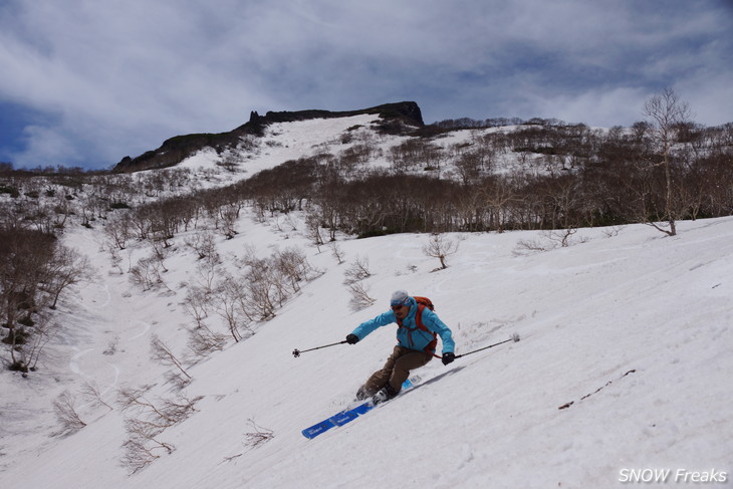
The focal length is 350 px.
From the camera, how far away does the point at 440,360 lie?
245 inches

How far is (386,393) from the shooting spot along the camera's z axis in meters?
5.31

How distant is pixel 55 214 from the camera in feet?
191

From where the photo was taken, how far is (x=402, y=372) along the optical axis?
535 centimetres

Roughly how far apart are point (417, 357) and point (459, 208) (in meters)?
44.7

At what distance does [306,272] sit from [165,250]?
31.9m

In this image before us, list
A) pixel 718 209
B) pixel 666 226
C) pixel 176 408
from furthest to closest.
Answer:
pixel 718 209, pixel 666 226, pixel 176 408

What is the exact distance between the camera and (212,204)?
6838cm

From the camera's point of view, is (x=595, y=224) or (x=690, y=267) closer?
(x=690, y=267)

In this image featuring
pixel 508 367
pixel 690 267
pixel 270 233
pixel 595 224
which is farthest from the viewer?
pixel 270 233

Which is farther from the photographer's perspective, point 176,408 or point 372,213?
point 372,213

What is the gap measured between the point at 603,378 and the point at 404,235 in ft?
121

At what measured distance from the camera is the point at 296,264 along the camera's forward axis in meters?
33.5

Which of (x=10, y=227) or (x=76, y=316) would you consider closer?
(x=76, y=316)

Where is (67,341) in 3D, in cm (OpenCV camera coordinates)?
(-2618, 854, 3031)

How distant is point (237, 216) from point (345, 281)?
152 ft

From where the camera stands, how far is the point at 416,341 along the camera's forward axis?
542 centimetres

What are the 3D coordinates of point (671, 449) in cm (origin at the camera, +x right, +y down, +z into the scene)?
(163, 109, 184)

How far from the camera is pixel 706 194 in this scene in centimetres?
3278

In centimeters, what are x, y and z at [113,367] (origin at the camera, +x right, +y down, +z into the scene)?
(-2069, 1004, 2834)

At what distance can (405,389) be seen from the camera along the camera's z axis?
18.2 feet

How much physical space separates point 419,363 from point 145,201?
86.0 m

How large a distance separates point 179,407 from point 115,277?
4285cm
